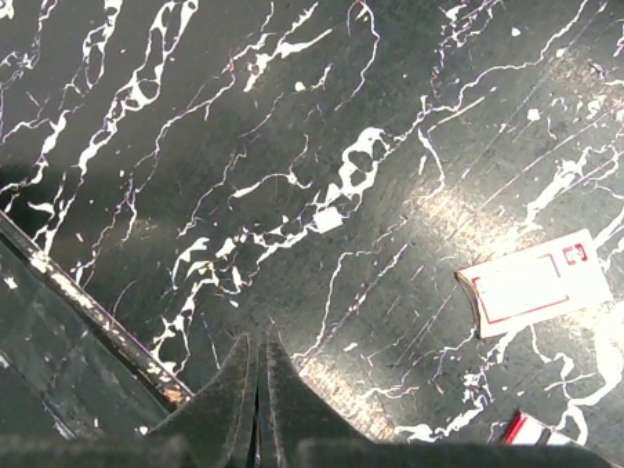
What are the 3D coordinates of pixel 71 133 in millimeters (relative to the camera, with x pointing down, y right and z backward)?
(-72, -172, -378)

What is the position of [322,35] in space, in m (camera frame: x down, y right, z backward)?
(-0.123, 0.006, -0.348)

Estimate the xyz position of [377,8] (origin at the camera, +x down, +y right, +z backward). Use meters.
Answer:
(-0.135, 0.039, -0.343)

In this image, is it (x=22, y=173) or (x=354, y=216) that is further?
(x=22, y=173)

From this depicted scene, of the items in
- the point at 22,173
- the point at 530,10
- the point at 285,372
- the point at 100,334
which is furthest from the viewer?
the point at 22,173

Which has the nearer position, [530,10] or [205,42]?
[530,10]

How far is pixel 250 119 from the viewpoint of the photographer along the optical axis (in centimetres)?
35.1

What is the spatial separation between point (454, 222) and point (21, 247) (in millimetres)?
300

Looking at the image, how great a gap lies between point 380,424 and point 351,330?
2.25 inches

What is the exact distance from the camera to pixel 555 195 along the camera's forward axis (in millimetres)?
310

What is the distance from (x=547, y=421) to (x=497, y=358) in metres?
0.042

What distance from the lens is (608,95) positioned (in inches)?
12.24

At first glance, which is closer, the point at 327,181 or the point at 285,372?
the point at 285,372

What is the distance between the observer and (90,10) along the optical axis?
38.5cm

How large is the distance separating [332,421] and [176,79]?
0.324m

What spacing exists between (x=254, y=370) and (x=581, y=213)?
0.827 feet

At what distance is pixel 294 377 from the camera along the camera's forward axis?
10.9 cm

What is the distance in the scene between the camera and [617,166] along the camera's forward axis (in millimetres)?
306

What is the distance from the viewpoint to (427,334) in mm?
314

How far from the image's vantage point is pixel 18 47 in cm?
39.5

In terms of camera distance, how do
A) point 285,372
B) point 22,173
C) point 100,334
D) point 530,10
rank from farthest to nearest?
1. point 22,173
2. point 100,334
3. point 530,10
4. point 285,372

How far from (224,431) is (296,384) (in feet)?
0.089

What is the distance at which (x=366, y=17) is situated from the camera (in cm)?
34.3
